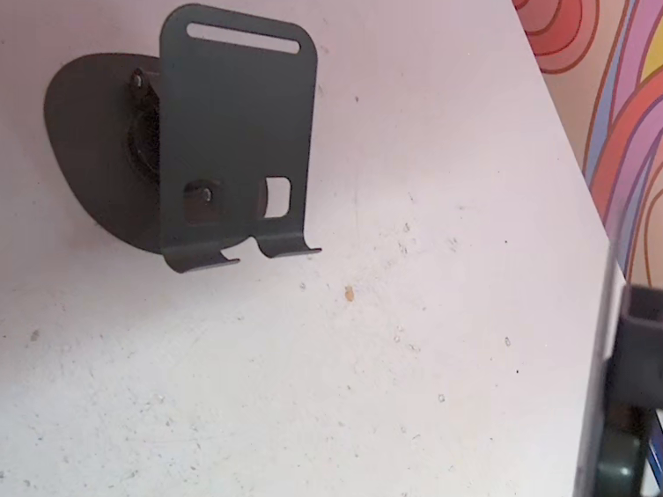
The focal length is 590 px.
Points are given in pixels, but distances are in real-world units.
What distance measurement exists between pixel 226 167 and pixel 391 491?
0.16m

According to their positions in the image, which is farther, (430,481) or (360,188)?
(360,188)

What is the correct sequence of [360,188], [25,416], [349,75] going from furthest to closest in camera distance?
1. [349,75]
2. [360,188]
3. [25,416]

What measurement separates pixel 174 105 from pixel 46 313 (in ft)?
0.27

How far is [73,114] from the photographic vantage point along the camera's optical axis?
275mm

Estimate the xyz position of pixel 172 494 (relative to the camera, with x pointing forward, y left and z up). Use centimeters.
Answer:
(24.0, 5.5, -8.6)

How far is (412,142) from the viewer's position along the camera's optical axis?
390mm

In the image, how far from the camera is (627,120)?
538mm

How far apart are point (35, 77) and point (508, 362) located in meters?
0.27

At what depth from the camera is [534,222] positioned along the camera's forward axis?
0.45 m

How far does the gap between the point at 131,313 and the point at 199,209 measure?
46 millimetres

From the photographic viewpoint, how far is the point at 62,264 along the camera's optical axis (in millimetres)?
251

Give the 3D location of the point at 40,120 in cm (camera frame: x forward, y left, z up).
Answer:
(26.7, 9.8, 4.1)

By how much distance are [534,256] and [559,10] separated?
0.895ft

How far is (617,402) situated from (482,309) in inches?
11.51

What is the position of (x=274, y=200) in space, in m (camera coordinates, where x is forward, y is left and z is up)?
(0.266, 0.019, 0.017)

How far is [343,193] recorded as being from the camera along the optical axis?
0.34 meters

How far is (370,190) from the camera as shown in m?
0.35

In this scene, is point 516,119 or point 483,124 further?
point 516,119

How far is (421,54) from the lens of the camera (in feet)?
1.40

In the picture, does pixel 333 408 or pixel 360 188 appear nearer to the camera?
pixel 333 408

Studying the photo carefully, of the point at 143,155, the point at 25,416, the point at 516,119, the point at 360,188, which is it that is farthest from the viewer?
the point at 516,119

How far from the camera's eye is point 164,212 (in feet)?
0.78
